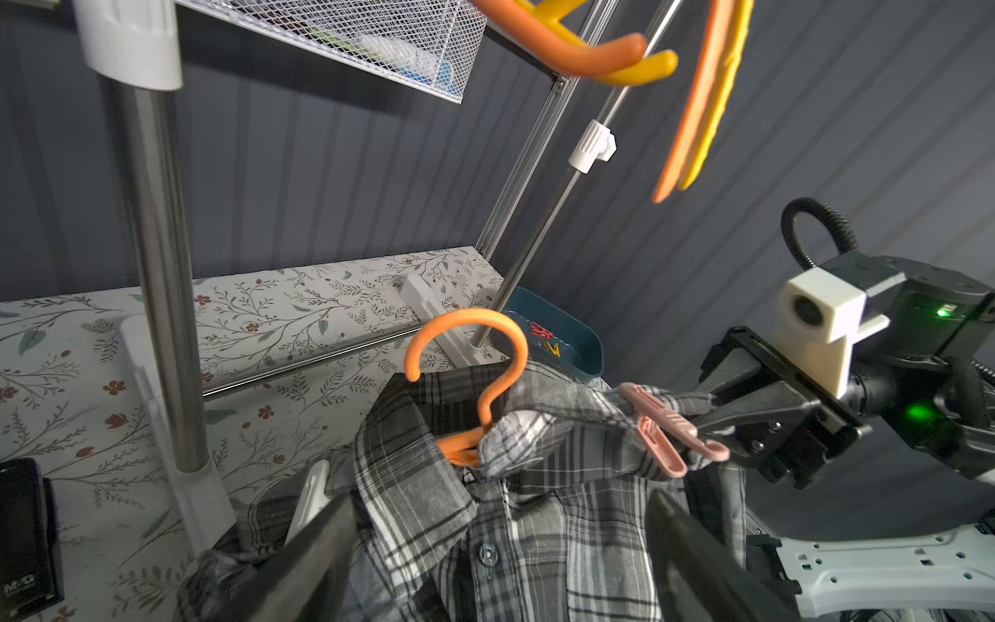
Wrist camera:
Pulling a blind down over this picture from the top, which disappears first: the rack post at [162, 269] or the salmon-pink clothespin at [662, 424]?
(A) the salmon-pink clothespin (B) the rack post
B
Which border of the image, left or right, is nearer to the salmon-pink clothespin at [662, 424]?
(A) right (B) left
A
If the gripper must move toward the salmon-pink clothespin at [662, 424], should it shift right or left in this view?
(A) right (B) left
A
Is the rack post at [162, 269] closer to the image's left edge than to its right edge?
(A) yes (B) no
A
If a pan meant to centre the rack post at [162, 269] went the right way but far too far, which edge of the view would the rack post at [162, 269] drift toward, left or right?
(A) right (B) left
A
